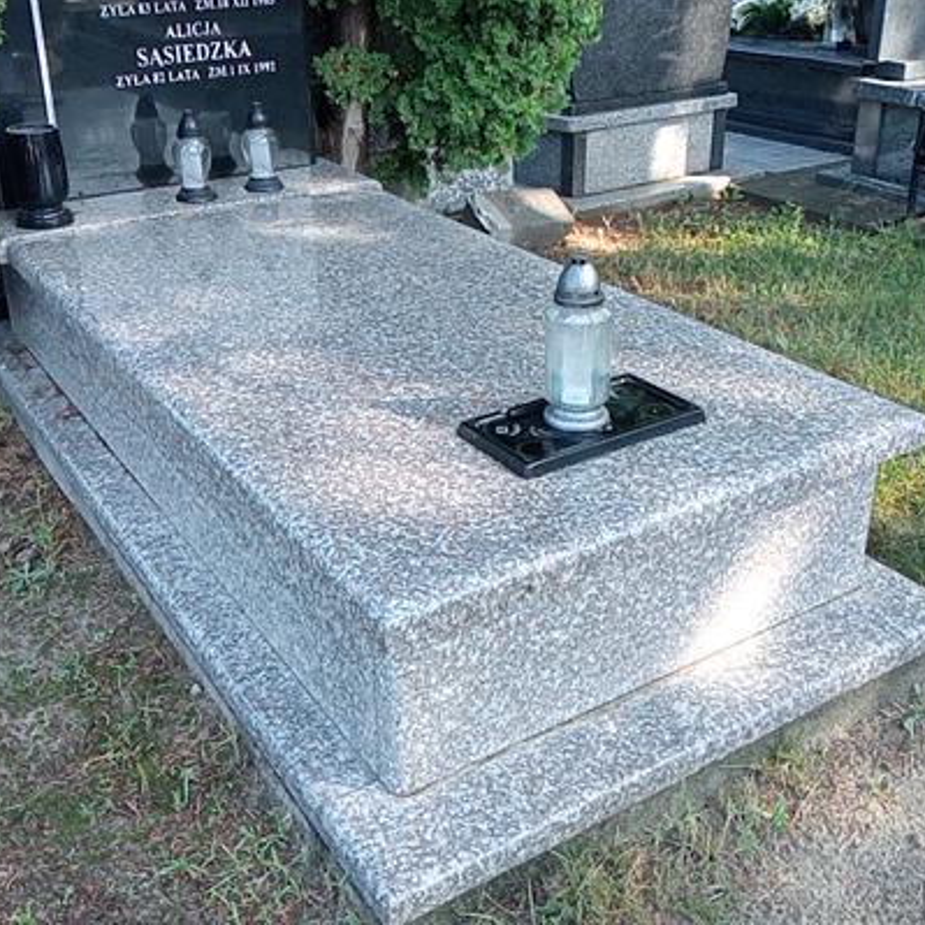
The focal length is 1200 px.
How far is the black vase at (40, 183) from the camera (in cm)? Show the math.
Edge pixels: (34, 122), (46, 230)
Physical size ~ 27.0 cm
Apparent size = sqrt((46 - 34)**2 + (230 - 122)**2) = 109 px
Distance from the camera = focal length * physical size / apparent size = 1200 * 27.0 / 109 = 297.2 cm
